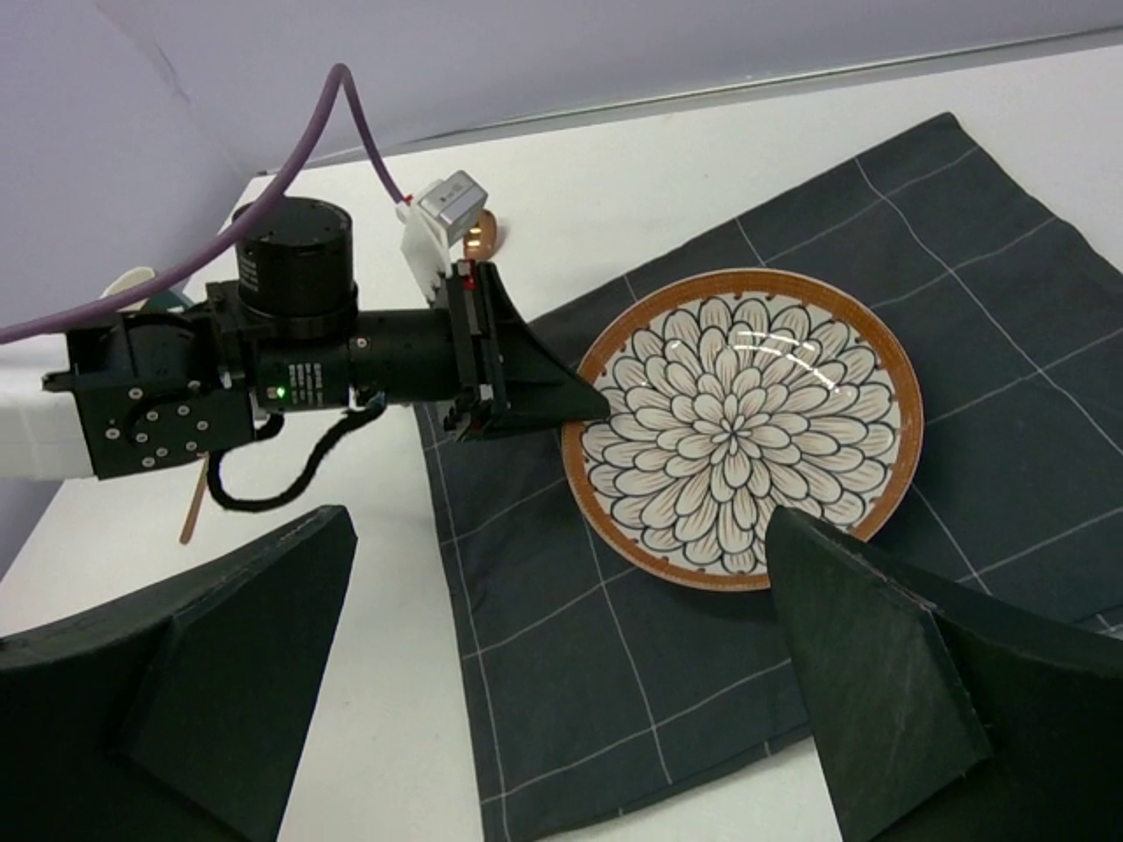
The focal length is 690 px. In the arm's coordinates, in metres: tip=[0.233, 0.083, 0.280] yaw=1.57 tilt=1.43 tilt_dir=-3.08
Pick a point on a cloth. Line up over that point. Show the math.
Cloth: at (622, 688)
Spot straight below the gripper: (764, 713)
Gap right in the image ≈ -0.078 m
Gap up in the image ≈ 0.019 m
Image right, in the arm's axes = (cos(yaw), sin(yaw)) = (cos(1.57), sin(1.57)) = (0.001, 1.000)
Image up, in the arm's axes = (-sin(yaw), cos(yaw)) = (-1.000, 0.001)
Move = gap right × image right + gap up × image up = -0.078 × (0.001, 1.000) + 0.019 × (-1.000, 0.001) = (-0.019, -0.078) m
New position = tip + move = (0.233, 0.083) + (-0.019, -0.078) = (0.214, 0.005) m
Length of the move = √((-0.019)² + (-0.078)²) = 0.080 m
Lined up before the move (within 0.02 m)? 0.080 ≥ 0.02, so no
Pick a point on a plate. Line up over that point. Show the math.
Plate: at (758, 390)
Spot straight below the gripper: (764, 713)
Gap right in the image ≈ 0.028 m
Gap up in the image ≈ 0.187 m
Image right, in the arm's axes = (cos(yaw), sin(yaw)) = (cos(1.57), sin(1.57)) = (0.001, 1.000)
Image up, in the arm's axes = (-sin(yaw), cos(yaw)) = (-1.000, 0.001)
Move = gap right × image right + gap up × image up = 0.028 × (0.001, 1.000) + 0.187 × (-1.000, 0.001) = (-0.187, 0.028) m
New position = tip + move = (0.233, 0.083) + (-0.187, 0.028) = (0.046, 0.111) m
Length of the move = √((-0.187)² + 0.028²) = 0.189 m
Lined up before the move (within 0.02 m)? 0.189 ≥ 0.02, so no
